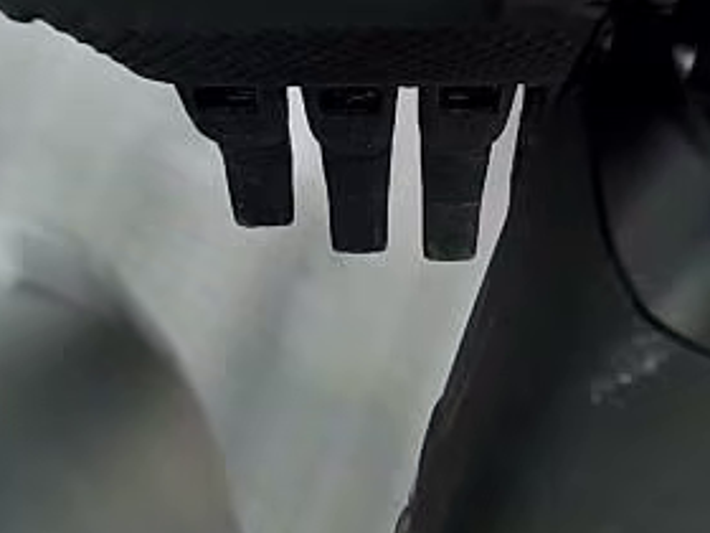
quick check: the point at <346, 128> or the point at <457, 44> closer to cam? Reply in plain English. Looks like the point at <457, 44>.
Please determine how far apart the point at <642, 463> and the point at <343, 445> are. In millimetres, please. Reply in plain English. Somewhere around 476 mm.
Which one is closer to the lens, the point at <343, 445> or the point at <556, 394>, in this image? Reply in plain English. Going with the point at <556, 394>.
